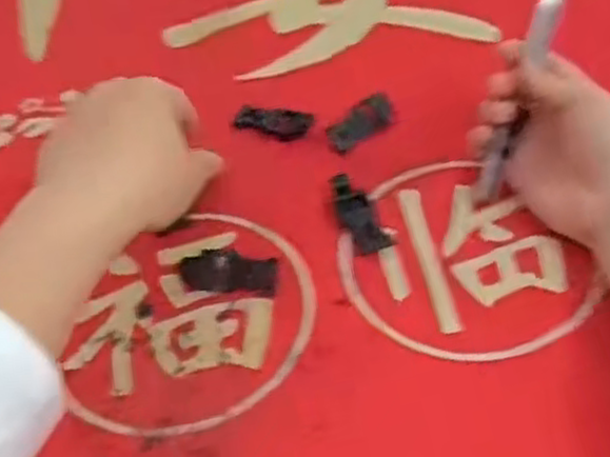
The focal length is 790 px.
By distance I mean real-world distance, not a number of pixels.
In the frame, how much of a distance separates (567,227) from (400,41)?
19.8 centimetres

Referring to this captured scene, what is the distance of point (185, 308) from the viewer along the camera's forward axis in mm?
414

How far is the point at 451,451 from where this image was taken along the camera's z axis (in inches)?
14.05

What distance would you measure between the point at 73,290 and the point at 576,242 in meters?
0.251

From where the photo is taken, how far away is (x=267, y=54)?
560mm

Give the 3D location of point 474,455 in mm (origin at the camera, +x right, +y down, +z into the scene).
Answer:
(77, 103, 356)

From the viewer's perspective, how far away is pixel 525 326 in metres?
0.387

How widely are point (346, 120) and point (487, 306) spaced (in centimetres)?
15.8

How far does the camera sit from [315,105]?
508 mm

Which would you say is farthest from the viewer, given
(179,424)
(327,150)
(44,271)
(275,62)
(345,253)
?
(275,62)

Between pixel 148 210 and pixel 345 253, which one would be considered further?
pixel 345 253

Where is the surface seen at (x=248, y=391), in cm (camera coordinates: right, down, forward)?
(-2.7, 7.8, 37.7)

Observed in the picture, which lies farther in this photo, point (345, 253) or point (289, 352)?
point (345, 253)

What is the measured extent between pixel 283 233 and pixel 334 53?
6.66 inches

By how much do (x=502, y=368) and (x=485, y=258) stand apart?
0.064 metres

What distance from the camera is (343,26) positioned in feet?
1.862

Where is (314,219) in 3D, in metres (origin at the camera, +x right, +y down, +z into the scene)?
(0.005, -0.005, 0.444)

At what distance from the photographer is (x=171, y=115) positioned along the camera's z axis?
368 mm

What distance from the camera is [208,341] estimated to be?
0.398 metres

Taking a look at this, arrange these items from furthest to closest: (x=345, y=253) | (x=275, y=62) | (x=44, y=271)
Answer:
(x=275, y=62), (x=345, y=253), (x=44, y=271)

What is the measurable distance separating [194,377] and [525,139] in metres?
0.219

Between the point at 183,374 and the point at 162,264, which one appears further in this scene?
the point at 162,264

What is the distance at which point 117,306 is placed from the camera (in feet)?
1.362
